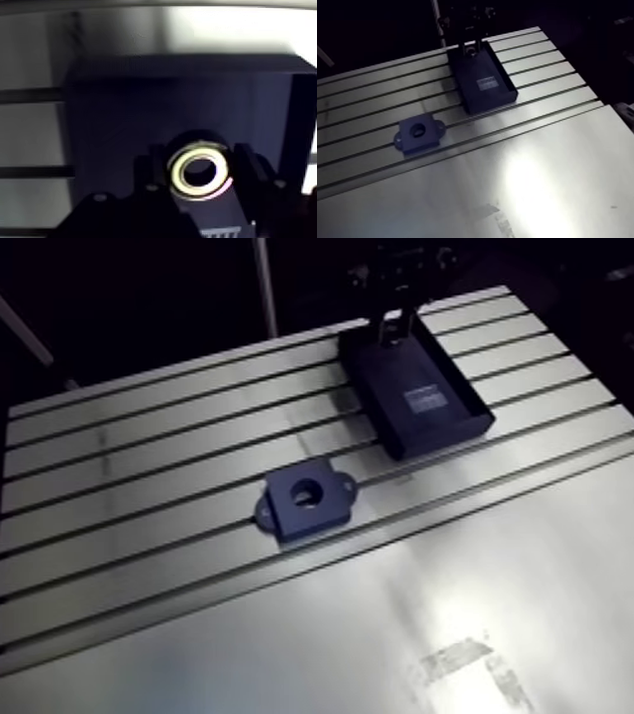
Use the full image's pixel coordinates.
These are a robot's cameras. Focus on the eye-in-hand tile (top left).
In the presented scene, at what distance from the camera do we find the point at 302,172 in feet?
0.664

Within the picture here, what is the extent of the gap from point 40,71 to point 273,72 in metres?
0.118

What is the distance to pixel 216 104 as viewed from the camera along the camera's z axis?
205 mm

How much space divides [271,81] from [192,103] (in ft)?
0.148

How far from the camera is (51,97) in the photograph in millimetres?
204

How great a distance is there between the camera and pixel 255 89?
0.666 feet

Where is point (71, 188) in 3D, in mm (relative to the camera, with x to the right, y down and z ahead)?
(-53, 42, 227)

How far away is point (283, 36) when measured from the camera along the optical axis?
19.6 cm

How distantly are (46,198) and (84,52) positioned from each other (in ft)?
0.319

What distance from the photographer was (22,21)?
0.591 feet

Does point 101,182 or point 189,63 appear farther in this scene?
point 101,182

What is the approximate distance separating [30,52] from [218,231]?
16.3cm

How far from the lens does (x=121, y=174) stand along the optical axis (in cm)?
21.9

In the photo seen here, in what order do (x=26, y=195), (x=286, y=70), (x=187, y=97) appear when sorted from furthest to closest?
(x=26, y=195)
(x=187, y=97)
(x=286, y=70)

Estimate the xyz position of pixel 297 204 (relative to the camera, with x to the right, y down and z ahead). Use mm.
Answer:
(48, 29, 123)

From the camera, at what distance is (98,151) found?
0.210 m

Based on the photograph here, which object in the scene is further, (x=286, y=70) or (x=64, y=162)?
(x=64, y=162)

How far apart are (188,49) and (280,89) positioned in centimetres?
5.7

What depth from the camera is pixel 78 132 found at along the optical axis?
20.1 centimetres

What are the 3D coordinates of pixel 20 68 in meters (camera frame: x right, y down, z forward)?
(-0.073, -0.027, 0.191)

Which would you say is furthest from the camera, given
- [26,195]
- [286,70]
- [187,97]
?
[26,195]

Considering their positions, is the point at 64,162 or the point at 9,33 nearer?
the point at 9,33

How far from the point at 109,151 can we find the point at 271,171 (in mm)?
93
